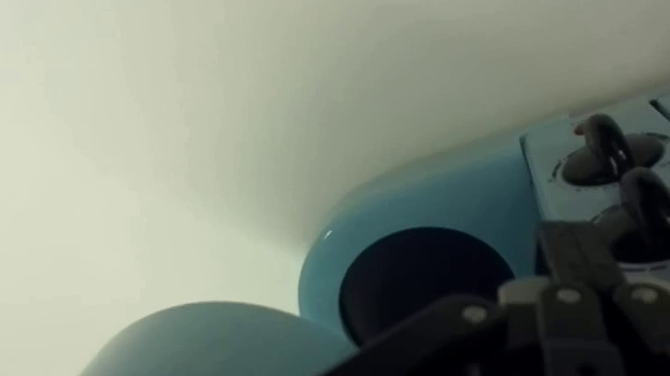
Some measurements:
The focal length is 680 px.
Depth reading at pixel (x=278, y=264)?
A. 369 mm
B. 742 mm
A
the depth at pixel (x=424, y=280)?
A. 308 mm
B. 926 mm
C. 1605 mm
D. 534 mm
A
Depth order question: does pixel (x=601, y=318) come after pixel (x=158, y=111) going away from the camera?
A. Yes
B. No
B
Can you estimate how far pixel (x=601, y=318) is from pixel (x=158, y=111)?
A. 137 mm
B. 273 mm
B
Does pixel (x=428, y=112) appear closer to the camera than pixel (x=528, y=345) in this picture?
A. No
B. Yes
A
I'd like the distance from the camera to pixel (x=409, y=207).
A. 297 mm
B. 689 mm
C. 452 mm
A
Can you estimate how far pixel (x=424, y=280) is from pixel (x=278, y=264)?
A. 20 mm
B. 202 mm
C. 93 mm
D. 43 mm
C
